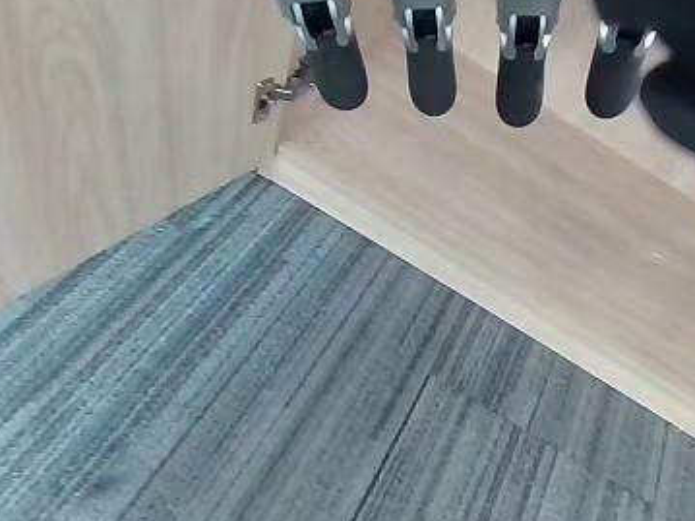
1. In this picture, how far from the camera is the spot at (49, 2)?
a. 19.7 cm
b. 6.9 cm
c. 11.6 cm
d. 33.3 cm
d.
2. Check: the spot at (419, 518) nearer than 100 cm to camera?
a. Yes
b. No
a.
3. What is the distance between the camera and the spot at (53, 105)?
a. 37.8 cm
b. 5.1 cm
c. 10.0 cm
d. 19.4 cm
a.
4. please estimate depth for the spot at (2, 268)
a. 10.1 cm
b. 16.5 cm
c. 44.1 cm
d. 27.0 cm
c.
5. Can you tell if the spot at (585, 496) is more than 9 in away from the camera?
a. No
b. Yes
b.
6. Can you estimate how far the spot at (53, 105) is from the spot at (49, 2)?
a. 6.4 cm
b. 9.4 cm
a.
